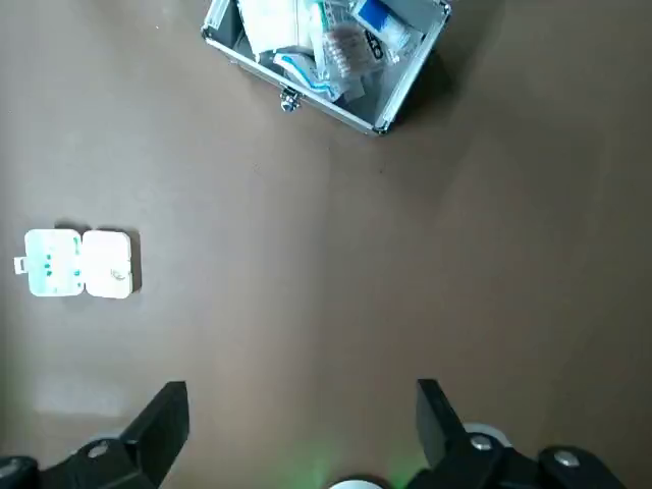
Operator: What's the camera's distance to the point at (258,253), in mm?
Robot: around 633 millimetres
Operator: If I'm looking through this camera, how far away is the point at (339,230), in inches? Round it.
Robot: around 24 inches
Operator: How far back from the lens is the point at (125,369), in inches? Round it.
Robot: around 27 inches
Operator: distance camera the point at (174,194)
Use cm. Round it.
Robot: around 62 centimetres
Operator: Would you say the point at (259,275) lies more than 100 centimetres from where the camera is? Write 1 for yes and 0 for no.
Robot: 0
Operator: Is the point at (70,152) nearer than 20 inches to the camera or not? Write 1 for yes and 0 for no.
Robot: 0
